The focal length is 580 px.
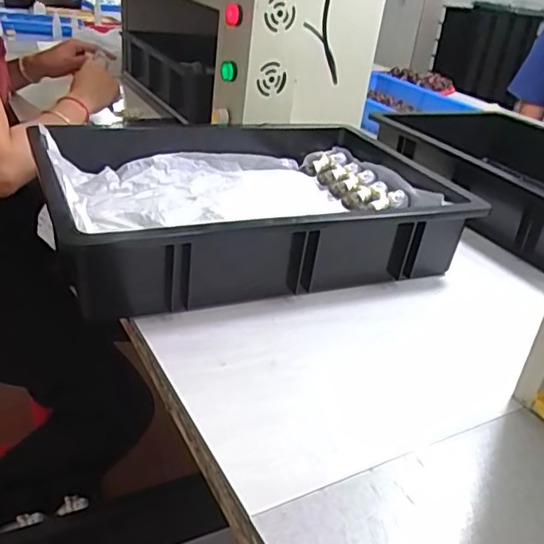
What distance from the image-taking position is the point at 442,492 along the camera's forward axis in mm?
390

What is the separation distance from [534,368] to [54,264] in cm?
72.1

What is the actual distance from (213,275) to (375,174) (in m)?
0.34

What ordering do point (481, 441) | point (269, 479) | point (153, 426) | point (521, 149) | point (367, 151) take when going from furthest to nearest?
point (521, 149)
point (153, 426)
point (367, 151)
point (481, 441)
point (269, 479)

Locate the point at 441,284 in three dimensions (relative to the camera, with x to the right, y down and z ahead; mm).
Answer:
(192, 14, 655)

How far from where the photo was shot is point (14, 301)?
94.2 centimetres

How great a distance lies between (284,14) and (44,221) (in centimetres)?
45.2

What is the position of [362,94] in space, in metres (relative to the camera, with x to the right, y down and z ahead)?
(0.161, -0.317, 1.026)

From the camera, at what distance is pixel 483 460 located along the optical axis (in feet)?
1.38

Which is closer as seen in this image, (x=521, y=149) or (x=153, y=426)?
(x=153, y=426)

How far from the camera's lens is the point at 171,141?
725 mm

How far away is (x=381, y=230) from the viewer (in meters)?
0.58

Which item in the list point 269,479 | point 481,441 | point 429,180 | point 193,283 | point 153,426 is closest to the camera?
point 269,479

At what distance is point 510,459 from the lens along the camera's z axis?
1.389 feet

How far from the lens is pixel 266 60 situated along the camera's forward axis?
83.7 cm

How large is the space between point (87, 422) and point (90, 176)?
1.572 feet

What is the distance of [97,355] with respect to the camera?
3.194 feet

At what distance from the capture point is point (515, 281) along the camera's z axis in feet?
2.27

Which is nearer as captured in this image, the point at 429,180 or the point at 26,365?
the point at 429,180

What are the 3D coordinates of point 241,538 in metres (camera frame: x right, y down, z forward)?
(-0.019, 0.164, 0.353)

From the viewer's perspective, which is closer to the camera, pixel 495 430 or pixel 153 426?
pixel 495 430

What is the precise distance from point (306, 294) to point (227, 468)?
0.794ft

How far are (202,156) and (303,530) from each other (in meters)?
0.52
